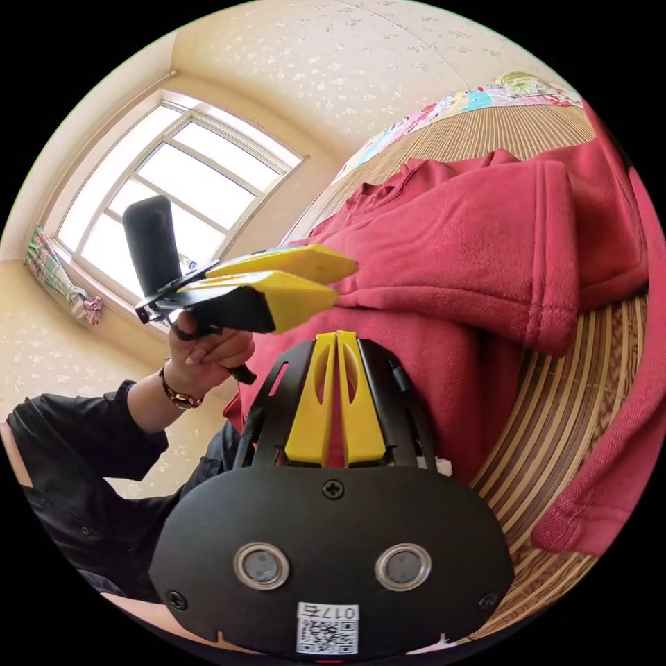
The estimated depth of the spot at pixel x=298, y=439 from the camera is 2.5 inches.
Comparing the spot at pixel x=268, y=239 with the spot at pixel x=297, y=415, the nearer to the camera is the spot at pixel x=297, y=415.
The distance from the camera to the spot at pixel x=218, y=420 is 53.9 inches.
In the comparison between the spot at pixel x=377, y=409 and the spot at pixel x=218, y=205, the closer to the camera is the spot at pixel x=377, y=409.
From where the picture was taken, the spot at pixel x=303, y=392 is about 3.2 inches away.
